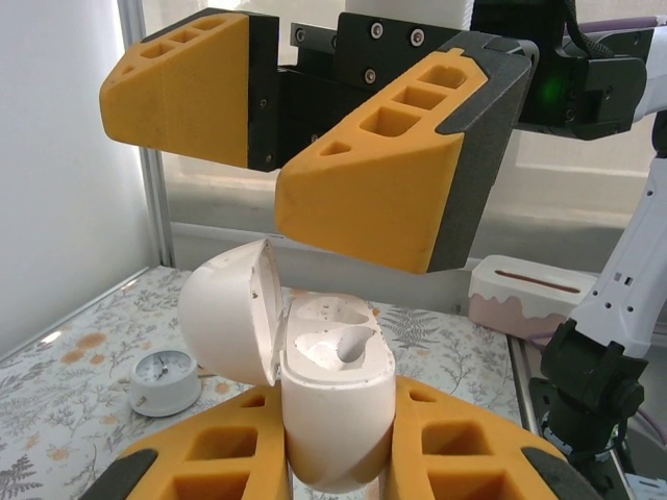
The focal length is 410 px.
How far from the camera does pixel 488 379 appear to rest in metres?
0.58

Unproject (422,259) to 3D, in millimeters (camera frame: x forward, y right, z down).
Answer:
(94, 21, 2)

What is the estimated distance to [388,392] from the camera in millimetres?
66

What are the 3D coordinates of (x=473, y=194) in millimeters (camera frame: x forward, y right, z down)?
(99, 35, -13)

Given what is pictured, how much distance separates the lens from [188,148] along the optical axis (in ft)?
0.49

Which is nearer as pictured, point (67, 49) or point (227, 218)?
point (67, 49)

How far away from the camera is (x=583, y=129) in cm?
22.4

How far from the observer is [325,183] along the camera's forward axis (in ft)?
0.27

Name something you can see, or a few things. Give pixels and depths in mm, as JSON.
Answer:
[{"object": "pale charging case", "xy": [334, 400], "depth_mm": 62}, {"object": "small round dial", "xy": [163, 377], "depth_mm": 509}]

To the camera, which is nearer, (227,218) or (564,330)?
(564,330)

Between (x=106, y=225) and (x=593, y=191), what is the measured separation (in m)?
0.92

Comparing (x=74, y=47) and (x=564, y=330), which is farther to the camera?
(x=74, y=47)

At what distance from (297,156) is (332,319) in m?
0.03

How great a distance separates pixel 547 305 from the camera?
619 millimetres

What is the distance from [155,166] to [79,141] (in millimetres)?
154

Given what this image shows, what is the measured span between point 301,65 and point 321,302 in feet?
0.44

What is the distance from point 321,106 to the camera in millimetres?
170

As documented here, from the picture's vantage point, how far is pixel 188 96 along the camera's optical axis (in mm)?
141
